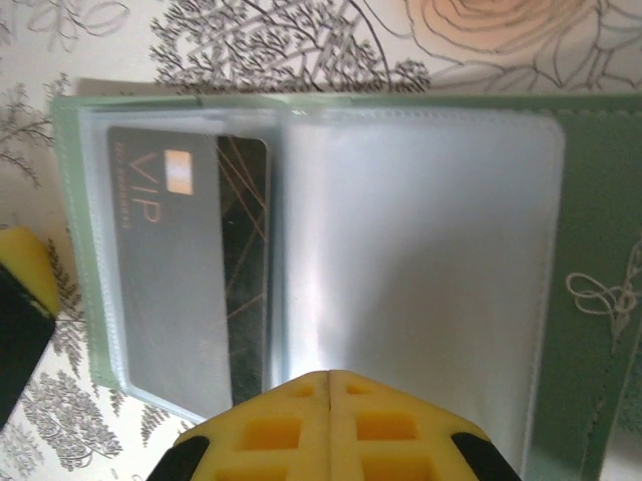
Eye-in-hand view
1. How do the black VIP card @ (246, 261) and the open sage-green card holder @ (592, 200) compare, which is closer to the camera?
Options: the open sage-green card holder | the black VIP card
the open sage-green card holder
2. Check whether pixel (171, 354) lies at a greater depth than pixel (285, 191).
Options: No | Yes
Yes
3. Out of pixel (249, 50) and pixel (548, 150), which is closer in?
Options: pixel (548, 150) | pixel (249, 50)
pixel (548, 150)
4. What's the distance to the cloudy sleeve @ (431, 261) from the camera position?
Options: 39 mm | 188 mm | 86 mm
86 mm
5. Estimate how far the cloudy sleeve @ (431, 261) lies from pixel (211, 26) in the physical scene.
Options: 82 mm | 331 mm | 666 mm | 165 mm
82 mm
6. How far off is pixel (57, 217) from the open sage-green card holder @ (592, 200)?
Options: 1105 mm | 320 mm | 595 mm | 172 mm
172 mm
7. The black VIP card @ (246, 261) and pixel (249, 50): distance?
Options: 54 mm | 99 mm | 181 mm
54 mm
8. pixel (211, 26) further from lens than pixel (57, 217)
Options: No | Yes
No
